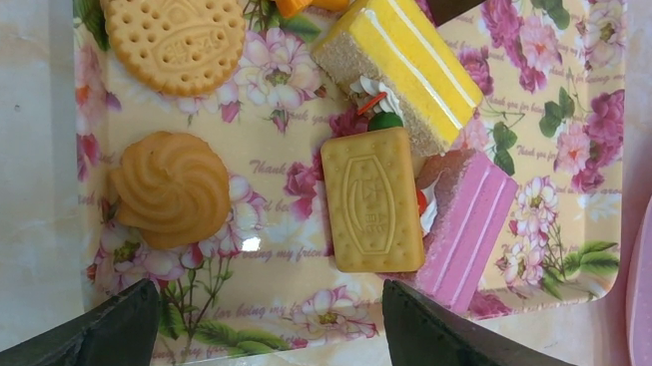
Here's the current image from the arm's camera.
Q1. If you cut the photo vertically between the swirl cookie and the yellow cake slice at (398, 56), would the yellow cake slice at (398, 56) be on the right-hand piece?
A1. yes

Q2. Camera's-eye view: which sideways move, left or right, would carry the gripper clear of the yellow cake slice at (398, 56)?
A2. left

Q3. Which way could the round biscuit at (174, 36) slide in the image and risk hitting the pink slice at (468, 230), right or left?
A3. right

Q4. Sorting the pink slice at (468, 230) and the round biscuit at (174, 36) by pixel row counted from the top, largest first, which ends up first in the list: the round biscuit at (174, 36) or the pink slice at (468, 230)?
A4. the pink slice

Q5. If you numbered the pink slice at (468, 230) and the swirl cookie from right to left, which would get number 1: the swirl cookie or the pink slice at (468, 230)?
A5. the pink slice

